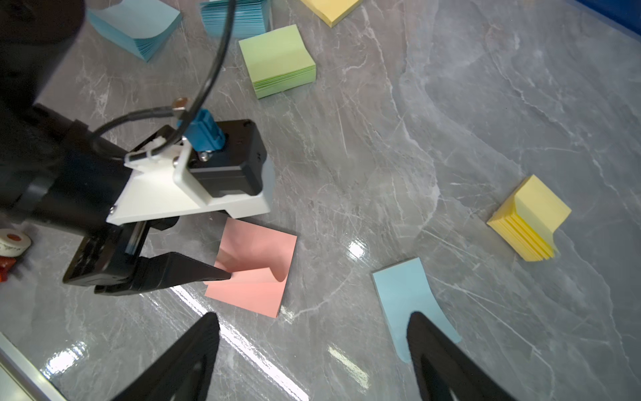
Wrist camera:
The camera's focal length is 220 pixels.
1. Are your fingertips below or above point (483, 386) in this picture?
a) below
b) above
b
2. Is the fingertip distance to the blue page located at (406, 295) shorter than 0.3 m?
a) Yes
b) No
a
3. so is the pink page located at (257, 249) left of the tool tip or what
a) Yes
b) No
a
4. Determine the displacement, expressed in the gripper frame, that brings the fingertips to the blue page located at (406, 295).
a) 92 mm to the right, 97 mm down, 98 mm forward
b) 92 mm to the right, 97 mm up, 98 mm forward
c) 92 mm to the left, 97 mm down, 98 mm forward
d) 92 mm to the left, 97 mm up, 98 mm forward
a
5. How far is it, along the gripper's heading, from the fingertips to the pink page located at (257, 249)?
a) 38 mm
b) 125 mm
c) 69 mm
b
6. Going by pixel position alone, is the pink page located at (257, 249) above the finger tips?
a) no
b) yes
b
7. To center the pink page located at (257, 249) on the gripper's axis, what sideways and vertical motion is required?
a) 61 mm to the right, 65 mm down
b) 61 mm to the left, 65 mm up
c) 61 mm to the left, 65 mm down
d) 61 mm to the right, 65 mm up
c
